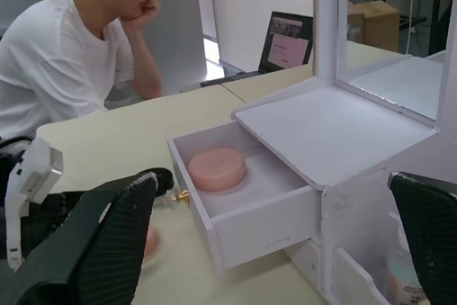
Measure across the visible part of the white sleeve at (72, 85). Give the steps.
Physical size ≈ 13.1 cm
Edge pixels: (42, 102), (89, 77)
Size in the image = √((89 − 42)² + (102 − 77)²) = 53 px
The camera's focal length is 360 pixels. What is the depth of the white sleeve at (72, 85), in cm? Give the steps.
Distance = focal length × physical size / size in the image = 360 × 13.1 / 53 = 89.0 cm
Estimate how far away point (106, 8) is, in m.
0.907
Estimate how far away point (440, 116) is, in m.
0.273
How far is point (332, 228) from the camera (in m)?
0.266
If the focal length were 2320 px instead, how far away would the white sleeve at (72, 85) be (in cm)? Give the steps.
Distance = focal length × physical size / size in the image = 2320 × 13.1 / 53 = 573.4 cm
